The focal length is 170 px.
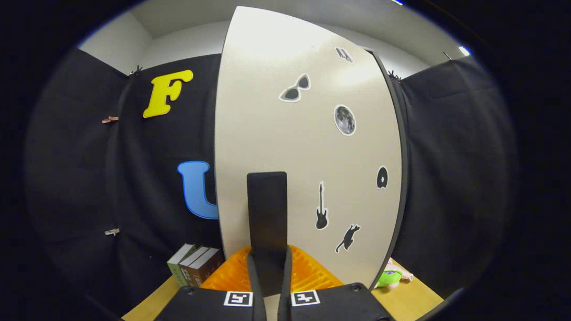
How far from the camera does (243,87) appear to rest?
0.16 m

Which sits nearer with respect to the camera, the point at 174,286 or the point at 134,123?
the point at 174,286

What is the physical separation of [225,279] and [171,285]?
60.2cm

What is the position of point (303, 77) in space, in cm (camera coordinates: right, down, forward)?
(2.4, -12.1, 19.2)

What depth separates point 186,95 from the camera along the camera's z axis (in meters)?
0.64

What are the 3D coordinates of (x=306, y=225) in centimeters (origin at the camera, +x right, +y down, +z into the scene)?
(2.5, 8.4, 17.9)

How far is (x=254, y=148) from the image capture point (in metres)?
0.16

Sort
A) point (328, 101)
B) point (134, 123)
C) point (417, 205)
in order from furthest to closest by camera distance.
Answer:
point (417, 205), point (134, 123), point (328, 101)

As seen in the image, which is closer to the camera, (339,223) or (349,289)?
(349,289)

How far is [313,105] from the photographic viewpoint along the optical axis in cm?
19.4

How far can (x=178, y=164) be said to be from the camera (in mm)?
615

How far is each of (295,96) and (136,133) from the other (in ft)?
2.82

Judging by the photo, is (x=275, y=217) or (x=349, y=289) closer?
(x=349, y=289)

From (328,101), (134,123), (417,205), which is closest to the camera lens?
(328,101)

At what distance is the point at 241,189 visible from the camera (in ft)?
0.49

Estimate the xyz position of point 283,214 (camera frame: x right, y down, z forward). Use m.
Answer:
(-0.001, 0.049, 0.129)

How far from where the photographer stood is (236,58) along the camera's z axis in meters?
0.16

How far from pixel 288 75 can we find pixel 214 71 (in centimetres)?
69.4

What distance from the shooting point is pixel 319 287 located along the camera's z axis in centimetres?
7.4

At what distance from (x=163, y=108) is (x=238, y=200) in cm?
77.9

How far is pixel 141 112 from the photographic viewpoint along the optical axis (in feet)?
2.00

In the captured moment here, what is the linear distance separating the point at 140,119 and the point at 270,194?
905mm

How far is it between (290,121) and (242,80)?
7.3 cm
